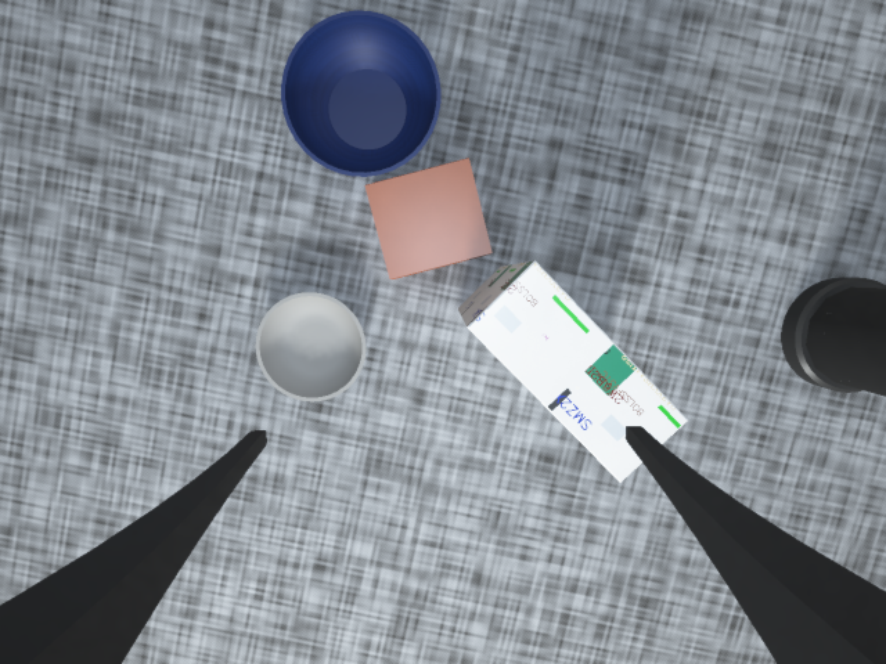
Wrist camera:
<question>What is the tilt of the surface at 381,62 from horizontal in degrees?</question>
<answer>37</answer>
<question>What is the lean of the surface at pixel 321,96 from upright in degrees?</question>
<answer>52</answer>
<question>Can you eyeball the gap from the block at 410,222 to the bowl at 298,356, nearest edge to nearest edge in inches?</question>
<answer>1.5</answer>
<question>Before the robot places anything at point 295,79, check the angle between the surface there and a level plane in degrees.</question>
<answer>68</answer>
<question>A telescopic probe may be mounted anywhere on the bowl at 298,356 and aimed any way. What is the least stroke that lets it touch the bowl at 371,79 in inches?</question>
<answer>3.5</answer>
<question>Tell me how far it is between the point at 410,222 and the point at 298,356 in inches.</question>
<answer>5.6</answer>
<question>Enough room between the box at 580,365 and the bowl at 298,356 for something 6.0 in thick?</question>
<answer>no</answer>
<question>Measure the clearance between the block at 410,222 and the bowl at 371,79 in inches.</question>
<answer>0.2</answer>
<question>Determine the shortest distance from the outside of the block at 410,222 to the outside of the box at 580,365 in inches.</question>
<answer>0.5</answer>
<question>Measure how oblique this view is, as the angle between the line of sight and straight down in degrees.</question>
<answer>6</answer>
